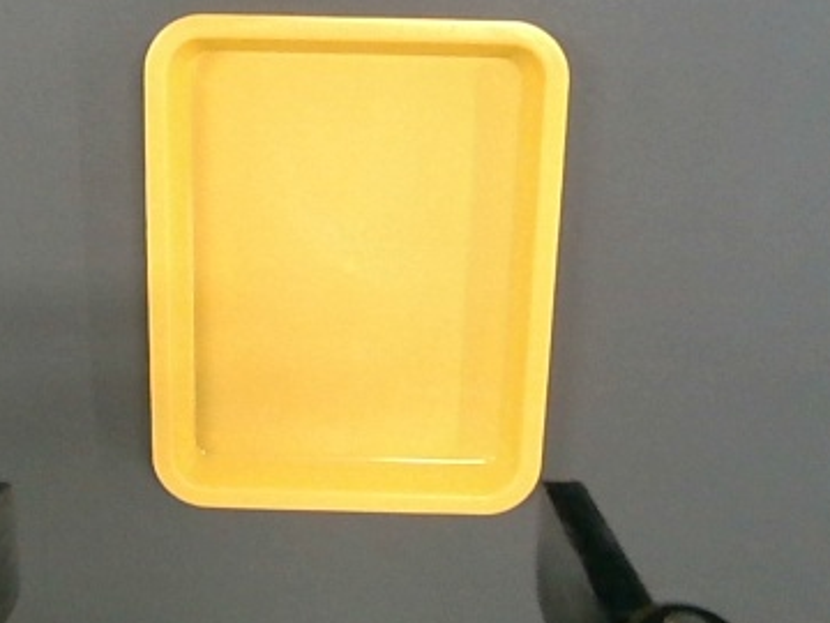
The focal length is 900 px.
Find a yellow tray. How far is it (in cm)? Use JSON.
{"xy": [353, 174], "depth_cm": 59.7}
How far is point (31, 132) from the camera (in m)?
0.600
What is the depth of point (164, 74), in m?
0.561
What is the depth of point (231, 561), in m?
0.658
